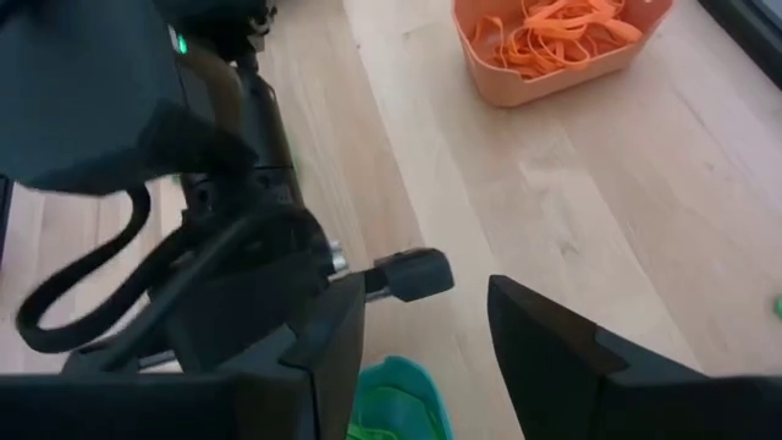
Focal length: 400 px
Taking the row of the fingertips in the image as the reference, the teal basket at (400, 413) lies below it.
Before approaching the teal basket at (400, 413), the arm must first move 0.7cm left and 16.2cm down.
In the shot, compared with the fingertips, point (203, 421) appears lower.
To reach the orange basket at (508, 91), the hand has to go right.
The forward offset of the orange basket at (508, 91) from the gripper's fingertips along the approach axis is 24.0cm.
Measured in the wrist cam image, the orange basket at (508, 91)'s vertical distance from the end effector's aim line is 4.2cm up.
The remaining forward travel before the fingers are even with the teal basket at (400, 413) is 11.2cm.
